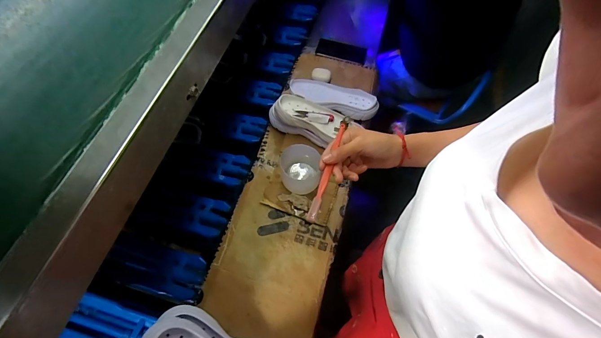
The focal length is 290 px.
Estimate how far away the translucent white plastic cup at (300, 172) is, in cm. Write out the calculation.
Edge pixels: (300, 143), (300, 195)
Real size ~ 11.8 cm
Size in the image = 195 - 143 = 52 px
Depth = focal length * real size / size in the image = 290 * 11.8 / 52 = 65.8 cm
